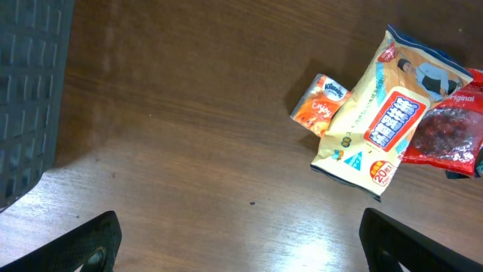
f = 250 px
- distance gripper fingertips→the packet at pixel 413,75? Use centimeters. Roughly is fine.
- The gap between the jaw tips and the packet at pixel 413,75 is about 33 cm.
